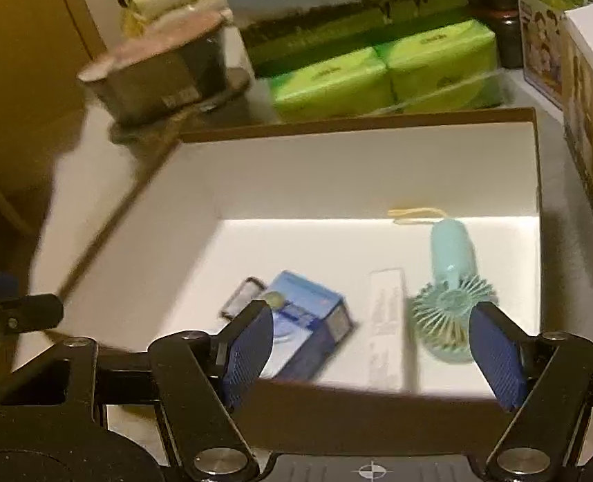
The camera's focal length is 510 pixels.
The spot at (408, 276) sits deeper in the scene than the spot at (486, 111), by 0.063 m.
The distance between the lens and the spot at (589, 227) is 0.345 m.
From the lens, the spot at (347, 368) is about 0.387 m away.
Relative to the camera, the spot at (529, 164) sits at a depth of 0.384 m.
The spot at (506, 245) lies at a distance from the spot at (347, 368) of about 0.172 m.
The estimated depth of the spot at (506, 245) from the camera is 0.418 m.
